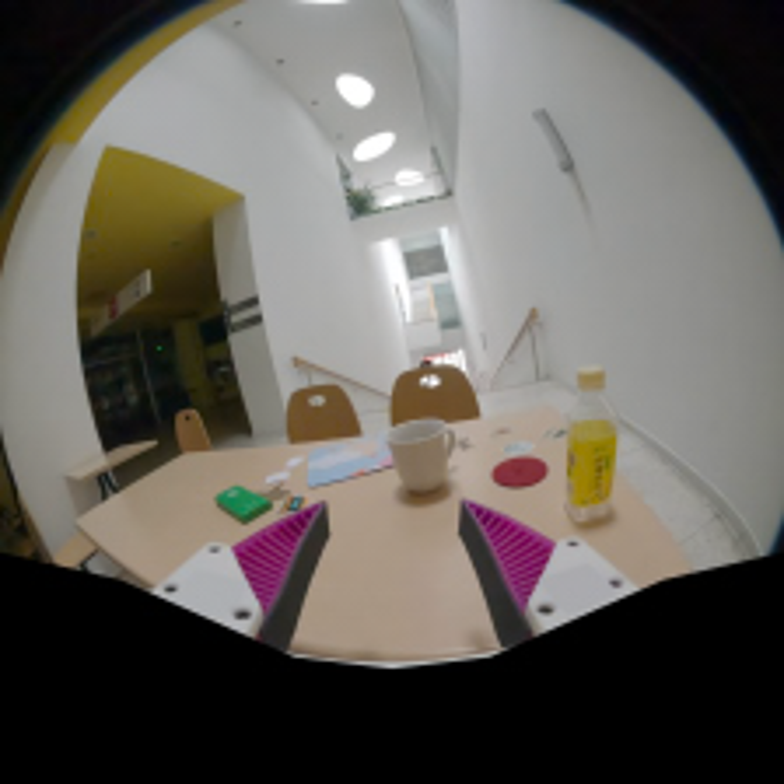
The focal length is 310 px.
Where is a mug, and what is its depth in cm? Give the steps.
Position in the image: (421, 456)
Edge pixels: (393, 456), (449, 456)
Size in pixels = 449 - 393 = 56 px
Real size ≈ 8.3 cm
Depth = focal length · real size / size in pixels = 310 · 8.3 / 56 = 45.9 cm
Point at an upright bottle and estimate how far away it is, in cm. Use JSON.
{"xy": [593, 456], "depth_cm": 26.1}
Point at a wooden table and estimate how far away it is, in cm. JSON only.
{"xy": [386, 561], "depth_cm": 30.8}
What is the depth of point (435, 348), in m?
6.80
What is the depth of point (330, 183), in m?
5.29
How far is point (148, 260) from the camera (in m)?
3.34
